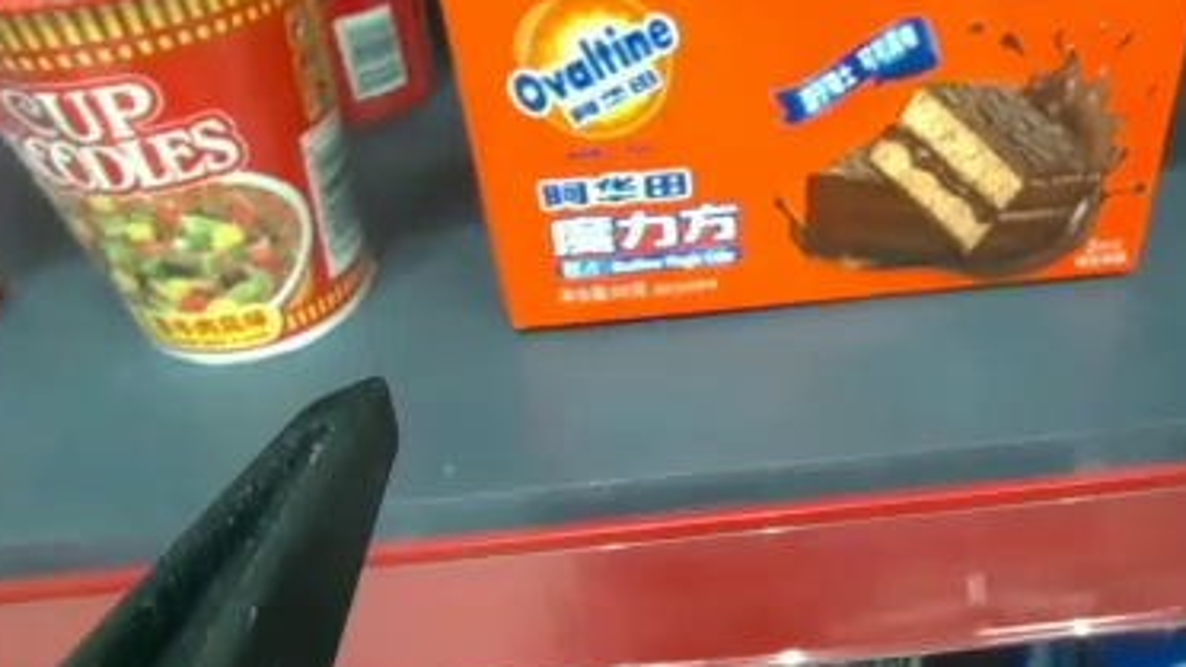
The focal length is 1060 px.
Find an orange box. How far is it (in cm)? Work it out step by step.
Pixel: (820, 94)
Opposite edges: (467, 117), (1185, 57)
Size in pixels = sqrt((1185 - 467)^2 + (117 - 57)^2) = 721 px
Real size ≈ 17.2 cm
Depth = focal length * real size / size in pixels = 1060 * 17.2 / 721 = 25.3 cm
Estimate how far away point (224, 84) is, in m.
0.24
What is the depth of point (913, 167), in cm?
26.5
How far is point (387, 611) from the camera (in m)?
0.25
